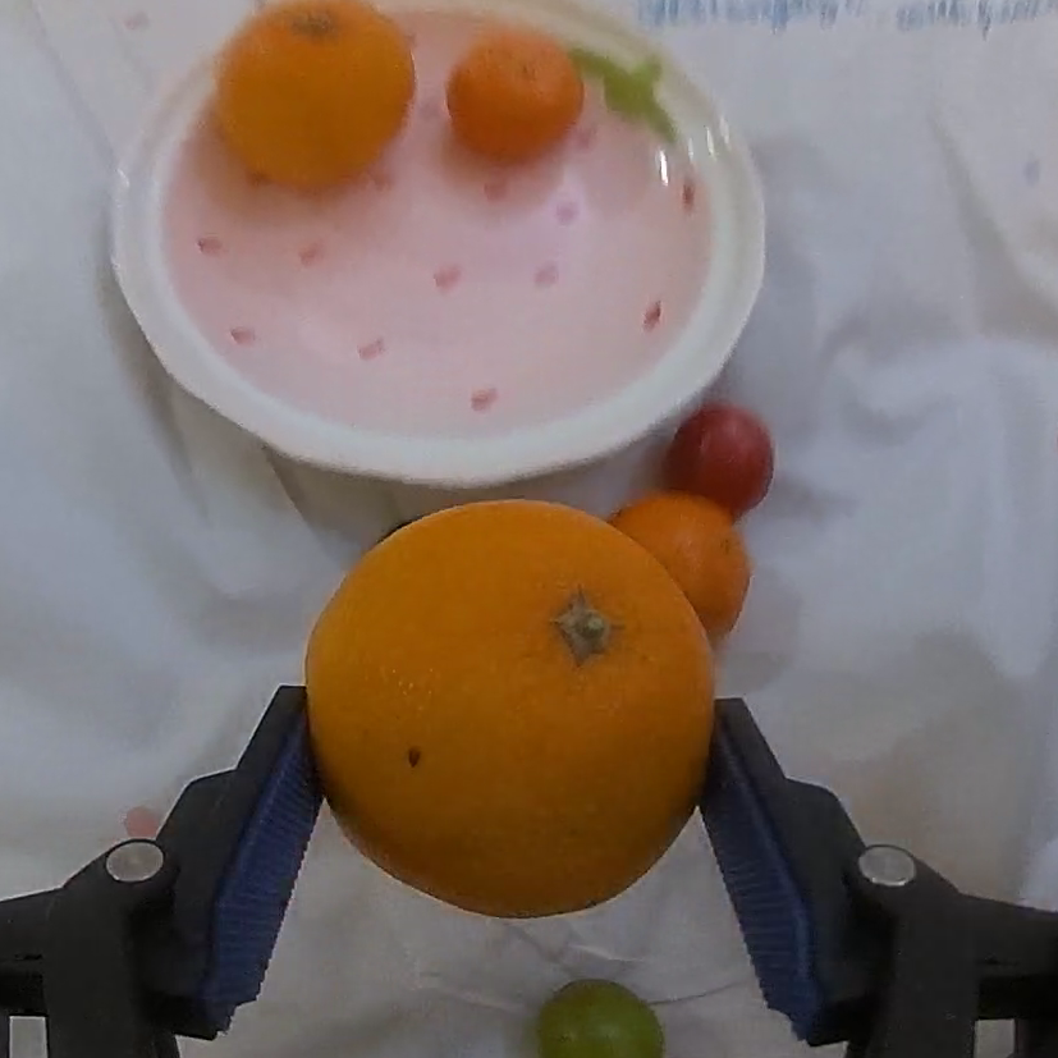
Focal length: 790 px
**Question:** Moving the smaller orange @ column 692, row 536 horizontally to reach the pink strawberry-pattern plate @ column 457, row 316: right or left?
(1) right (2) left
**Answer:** 2

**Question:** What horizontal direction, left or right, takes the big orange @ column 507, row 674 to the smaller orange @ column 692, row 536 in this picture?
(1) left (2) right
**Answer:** 2

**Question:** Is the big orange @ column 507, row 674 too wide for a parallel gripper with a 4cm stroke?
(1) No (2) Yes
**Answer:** 2

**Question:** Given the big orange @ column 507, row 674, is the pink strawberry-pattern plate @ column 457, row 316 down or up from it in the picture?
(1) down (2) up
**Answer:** 2

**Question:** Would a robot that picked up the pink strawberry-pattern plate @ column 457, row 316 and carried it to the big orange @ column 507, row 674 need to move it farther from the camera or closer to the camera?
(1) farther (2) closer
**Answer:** 2

